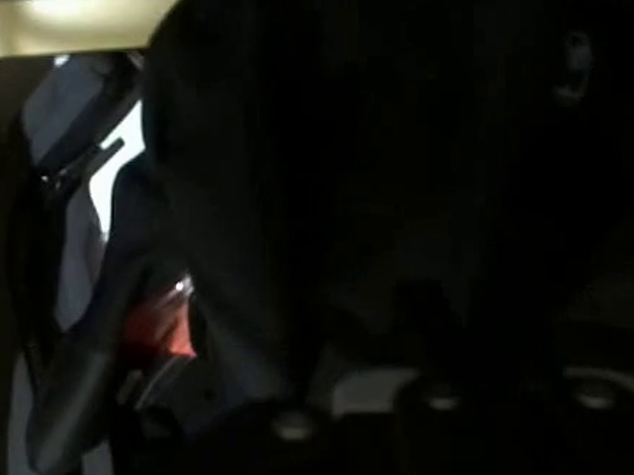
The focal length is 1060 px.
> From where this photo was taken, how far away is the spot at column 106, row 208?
approx. 31.9 cm
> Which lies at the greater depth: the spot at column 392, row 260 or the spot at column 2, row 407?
the spot at column 2, row 407
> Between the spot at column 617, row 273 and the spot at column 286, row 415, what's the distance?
approx. 12.8 cm
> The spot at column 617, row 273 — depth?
approx. 23.3 cm
